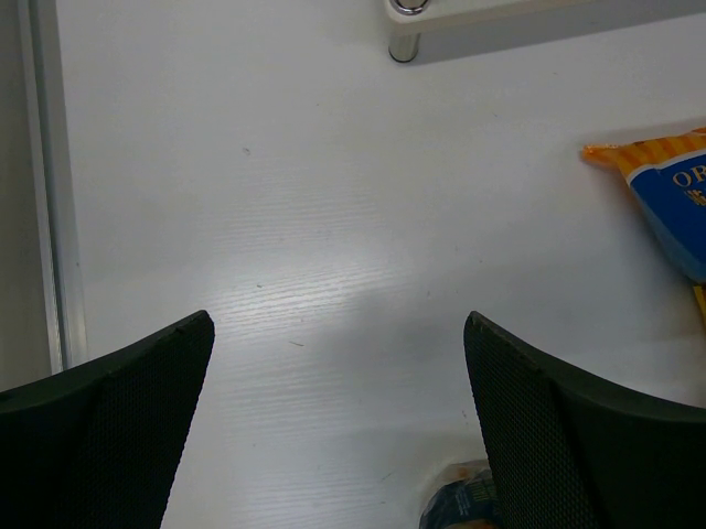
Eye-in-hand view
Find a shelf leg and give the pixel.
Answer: (405, 44)
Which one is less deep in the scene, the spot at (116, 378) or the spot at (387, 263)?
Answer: spot at (116, 378)
